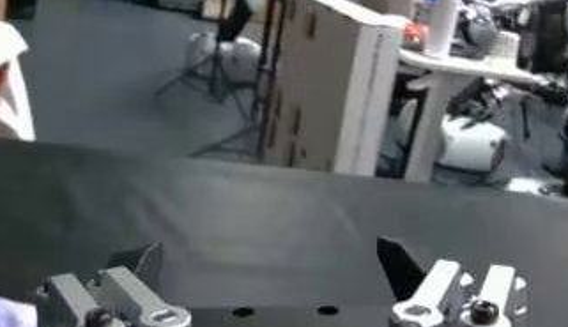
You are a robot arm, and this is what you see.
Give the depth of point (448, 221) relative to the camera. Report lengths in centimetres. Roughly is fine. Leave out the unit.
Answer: 63
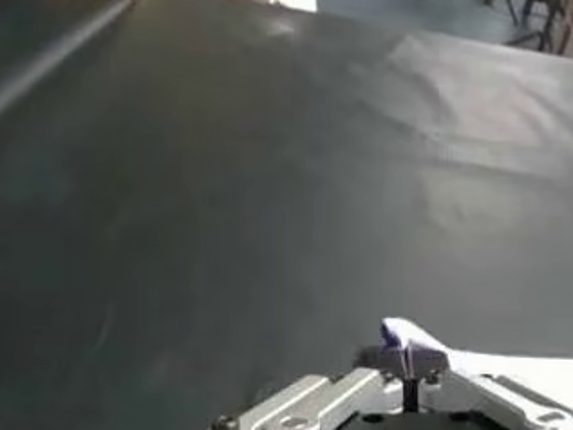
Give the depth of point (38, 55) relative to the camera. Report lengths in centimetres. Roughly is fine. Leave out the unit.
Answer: 41
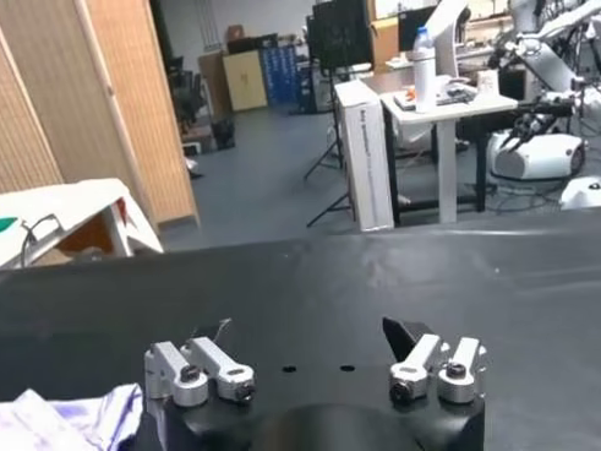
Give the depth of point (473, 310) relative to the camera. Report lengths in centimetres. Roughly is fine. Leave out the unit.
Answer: 43
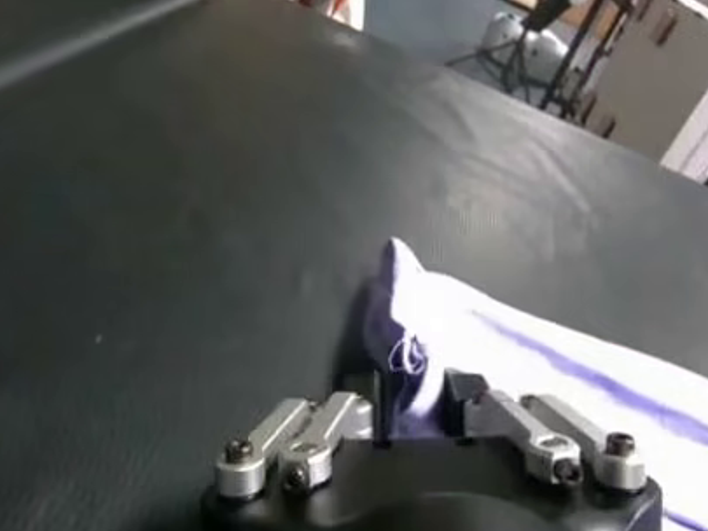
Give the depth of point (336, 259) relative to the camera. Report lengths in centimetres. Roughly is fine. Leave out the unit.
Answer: 31
